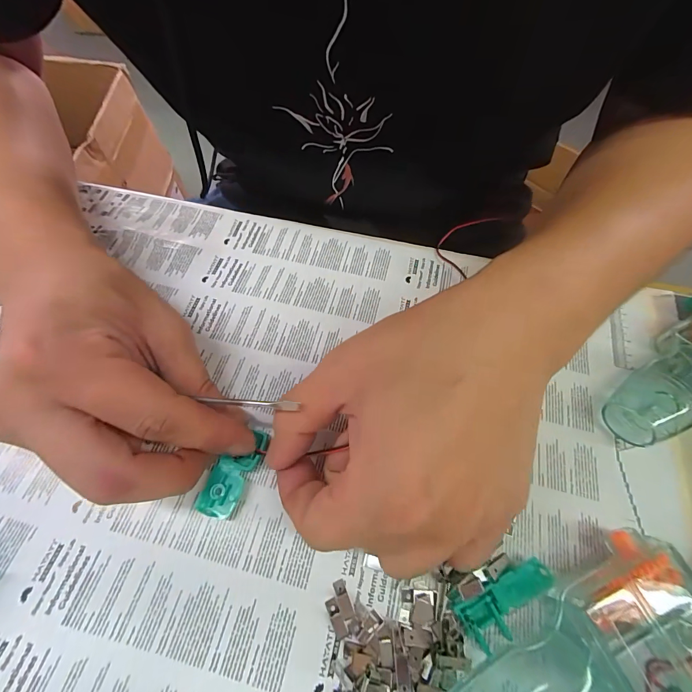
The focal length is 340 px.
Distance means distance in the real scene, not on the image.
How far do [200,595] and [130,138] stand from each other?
771 mm

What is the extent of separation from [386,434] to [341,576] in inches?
3.49

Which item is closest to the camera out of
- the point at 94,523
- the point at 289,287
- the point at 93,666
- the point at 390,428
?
the point at 390,428

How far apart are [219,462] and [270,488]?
0.028 m

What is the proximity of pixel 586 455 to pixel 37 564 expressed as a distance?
0.266m

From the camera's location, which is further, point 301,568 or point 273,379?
point 273,379

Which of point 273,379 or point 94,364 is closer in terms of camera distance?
point 94,364

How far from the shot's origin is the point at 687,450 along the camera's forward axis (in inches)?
7.24

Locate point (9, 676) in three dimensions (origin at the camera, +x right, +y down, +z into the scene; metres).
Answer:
(-0.131, 0.129, 0.134)

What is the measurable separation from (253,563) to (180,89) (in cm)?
27.7

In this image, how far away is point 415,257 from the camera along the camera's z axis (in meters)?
0.238

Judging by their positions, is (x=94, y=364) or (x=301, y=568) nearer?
(x=94, y=364)

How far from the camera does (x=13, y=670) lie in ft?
0.441

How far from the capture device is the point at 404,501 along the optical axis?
4.04 inches

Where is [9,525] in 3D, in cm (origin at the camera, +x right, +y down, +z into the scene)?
(-15.6, 8.3, 15.9)

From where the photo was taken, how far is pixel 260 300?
0.718 feet

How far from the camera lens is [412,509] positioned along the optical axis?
0.103m

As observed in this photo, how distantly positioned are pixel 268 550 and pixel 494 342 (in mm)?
134

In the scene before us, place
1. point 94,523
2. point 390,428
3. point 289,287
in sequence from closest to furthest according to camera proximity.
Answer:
point 390,428 < point 94,523 < point 289,287

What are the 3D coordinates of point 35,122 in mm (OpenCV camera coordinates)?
(-194, -140, 215)

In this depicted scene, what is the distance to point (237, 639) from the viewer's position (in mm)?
142

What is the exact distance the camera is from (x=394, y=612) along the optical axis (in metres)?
0.147

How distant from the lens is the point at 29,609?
0.144 meters
